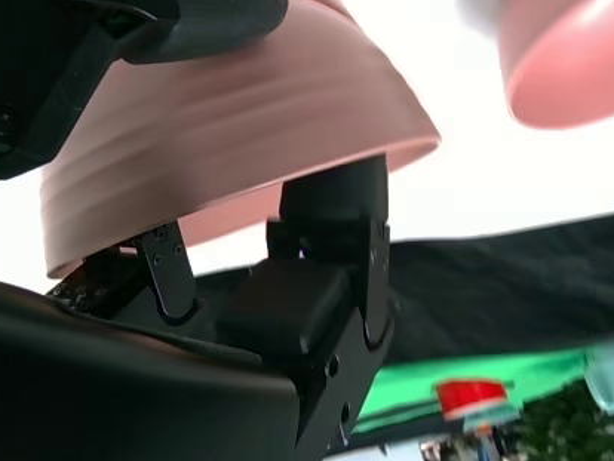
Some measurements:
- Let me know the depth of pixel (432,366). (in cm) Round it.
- About 75 cm.
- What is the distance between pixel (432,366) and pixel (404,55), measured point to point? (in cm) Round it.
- Straight line: 52 cm.
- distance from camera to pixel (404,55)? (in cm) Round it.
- About 31 cm.
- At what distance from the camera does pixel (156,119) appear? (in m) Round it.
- Roughly 0.11 m from the viewpoint.
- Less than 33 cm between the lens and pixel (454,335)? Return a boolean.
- False
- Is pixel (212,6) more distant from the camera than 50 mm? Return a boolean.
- True
